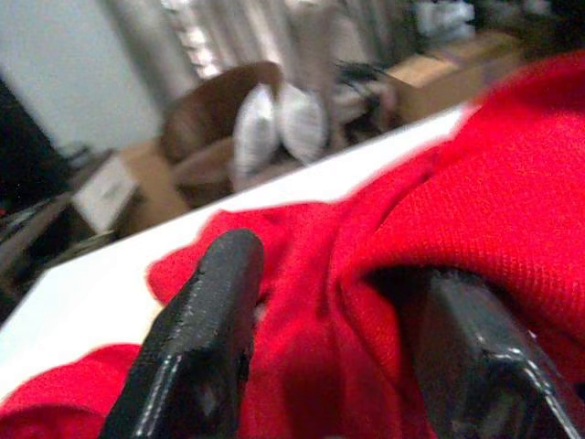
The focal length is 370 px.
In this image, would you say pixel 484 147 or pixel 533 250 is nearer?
pixel 533 250

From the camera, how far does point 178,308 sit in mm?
66

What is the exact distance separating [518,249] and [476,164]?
23mm

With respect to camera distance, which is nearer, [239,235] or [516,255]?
[516,255]

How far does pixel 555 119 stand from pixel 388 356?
67 millimetres

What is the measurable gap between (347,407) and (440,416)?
1.37 inches

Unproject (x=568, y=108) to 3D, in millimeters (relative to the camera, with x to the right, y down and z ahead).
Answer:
(65, -28, 87)

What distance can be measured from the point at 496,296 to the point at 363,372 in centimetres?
4.2

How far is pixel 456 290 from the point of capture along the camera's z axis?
0.221 feet

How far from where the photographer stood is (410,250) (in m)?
0.072

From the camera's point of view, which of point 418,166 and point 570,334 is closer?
point 570,334

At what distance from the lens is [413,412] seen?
7.8 centimetres

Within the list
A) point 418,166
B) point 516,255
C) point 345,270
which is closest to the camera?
point 516,255

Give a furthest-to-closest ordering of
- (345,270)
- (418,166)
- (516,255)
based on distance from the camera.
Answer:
(418,166), (345,270), (516,255)

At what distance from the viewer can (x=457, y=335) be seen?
0.204ft

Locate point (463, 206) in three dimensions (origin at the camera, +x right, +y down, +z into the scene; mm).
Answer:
(32, -3, 70)

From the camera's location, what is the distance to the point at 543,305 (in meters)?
0.061

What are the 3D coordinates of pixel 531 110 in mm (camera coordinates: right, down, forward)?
(60, -28, 92)

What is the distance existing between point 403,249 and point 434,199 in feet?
0.045

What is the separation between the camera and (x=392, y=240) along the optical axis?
76 millimetres

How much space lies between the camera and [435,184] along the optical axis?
84mm

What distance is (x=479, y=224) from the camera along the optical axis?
66 mm
